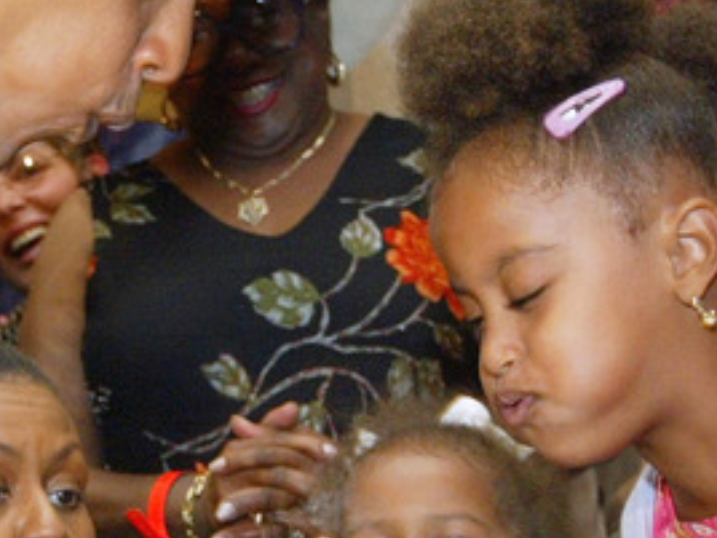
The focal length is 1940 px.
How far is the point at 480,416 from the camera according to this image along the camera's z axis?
3.02 metres

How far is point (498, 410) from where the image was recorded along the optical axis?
2.44 meters

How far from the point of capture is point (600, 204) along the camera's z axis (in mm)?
2487

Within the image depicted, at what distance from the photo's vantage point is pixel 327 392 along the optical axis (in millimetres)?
3103

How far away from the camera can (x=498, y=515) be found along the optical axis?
3061 mm

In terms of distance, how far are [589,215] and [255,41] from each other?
1.04m

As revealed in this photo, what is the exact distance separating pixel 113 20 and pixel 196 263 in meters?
1.35

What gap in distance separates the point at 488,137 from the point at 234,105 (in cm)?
85

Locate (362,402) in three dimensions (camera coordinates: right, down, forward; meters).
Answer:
(0.01, 0.21, 3.11)

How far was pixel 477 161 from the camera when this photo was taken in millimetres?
2553

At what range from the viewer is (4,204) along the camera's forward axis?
3.67 m

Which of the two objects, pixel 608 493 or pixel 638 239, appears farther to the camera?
pixel 608 493

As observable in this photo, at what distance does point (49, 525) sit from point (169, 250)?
65 centimetres

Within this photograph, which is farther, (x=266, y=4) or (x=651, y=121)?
(x=266, y=4)

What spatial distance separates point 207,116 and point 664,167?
3.37ft

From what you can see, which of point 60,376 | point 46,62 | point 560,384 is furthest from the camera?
point 60,376

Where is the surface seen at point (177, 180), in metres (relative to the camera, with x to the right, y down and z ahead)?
(-0.31, -0.15, 3.33)

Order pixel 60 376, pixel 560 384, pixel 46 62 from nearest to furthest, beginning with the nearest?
pixel 46 62 → pixel 560 384 → pixel 60 376

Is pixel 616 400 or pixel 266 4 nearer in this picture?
pixel 616 400

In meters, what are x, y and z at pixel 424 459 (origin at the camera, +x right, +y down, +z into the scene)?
(0.10, 0.29, 3.01)

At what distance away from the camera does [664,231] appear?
98.6 inches

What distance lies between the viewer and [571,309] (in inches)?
95.7

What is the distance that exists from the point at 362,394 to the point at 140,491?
0.39 meters
